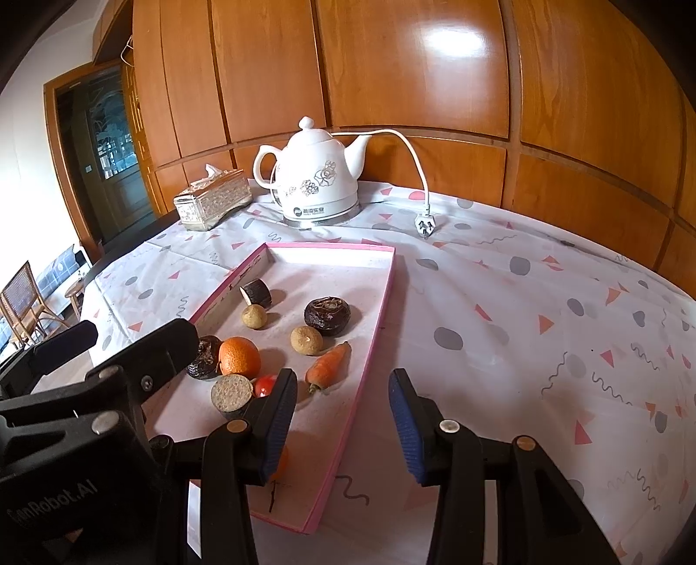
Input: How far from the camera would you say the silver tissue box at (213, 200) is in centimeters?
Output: about 52.3 centimetres
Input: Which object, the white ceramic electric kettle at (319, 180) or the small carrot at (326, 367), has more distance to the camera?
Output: the white ceramic electric kettle
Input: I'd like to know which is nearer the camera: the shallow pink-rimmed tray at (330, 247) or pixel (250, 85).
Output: the shallow pink-rimmed tray at (330, 247)
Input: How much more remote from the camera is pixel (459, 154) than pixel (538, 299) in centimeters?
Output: about 13.3 centimetres
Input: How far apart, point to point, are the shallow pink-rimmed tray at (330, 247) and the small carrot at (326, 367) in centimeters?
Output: about 17.6 centimetres
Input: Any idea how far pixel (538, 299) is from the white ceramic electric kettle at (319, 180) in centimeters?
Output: about 36.4 centimetres
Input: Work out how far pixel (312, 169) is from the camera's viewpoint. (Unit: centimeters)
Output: about 39.1 centimetres
